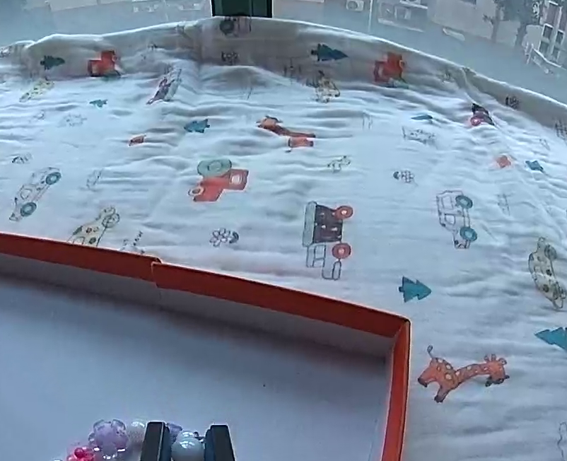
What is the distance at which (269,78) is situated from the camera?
1.220 feet

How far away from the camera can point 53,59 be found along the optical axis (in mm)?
396

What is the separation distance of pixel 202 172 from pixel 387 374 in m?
0.175

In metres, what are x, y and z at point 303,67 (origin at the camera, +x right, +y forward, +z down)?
(0.024, 0.385, -0.151)

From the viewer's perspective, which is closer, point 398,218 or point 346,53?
point 398,218

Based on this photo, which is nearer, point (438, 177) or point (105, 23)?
point (438, 177)

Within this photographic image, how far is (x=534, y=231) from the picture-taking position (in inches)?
10.81

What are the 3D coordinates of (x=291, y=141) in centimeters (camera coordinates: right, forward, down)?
(0.8, 31.7, -6.6)

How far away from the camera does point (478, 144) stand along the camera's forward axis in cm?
34.0

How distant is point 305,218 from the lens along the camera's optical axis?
10.30 inches

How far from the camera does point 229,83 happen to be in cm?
36.6

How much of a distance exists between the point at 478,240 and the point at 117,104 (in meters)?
0.303

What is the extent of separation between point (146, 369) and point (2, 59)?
434 mm

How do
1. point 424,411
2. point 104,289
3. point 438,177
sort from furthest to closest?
point 438,177 > point 104,289 > point 424,411

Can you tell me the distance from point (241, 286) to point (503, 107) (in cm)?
35.5

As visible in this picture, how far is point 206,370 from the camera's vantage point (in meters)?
0.184

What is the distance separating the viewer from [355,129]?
1.109 feet

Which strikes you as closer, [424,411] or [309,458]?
[309,458]

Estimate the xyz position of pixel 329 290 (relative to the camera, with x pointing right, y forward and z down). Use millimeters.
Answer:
(24, 225, 31)

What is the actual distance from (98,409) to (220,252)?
0.108 meters

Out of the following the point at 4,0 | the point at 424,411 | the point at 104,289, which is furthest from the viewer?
the point at 4,0

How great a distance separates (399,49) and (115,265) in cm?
34.4

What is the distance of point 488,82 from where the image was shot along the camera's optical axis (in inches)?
15.84
